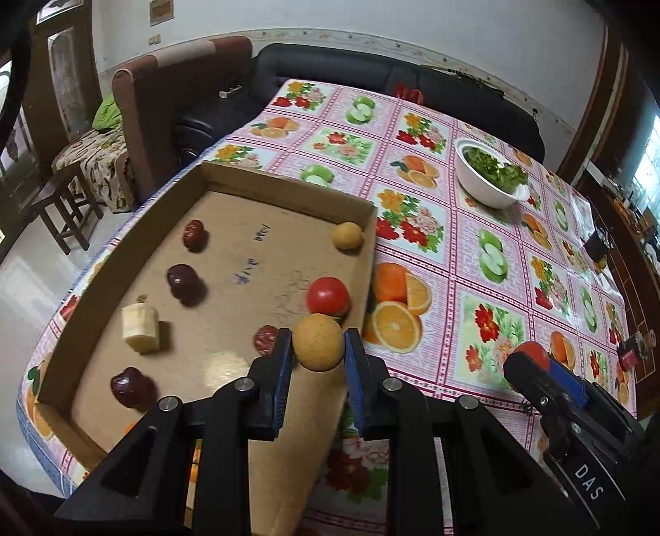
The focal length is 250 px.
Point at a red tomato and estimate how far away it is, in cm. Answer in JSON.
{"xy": [327, 296], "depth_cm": 18.2}
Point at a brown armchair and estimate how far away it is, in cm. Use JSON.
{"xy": [173, 90], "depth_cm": 86.8}
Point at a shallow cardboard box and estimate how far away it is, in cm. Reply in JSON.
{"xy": [366, 256], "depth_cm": 20.6}
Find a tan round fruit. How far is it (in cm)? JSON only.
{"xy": [317, 342], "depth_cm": 10.7}
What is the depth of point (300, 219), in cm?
26.2
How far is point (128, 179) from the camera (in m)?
1.08
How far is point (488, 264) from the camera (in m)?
0.26
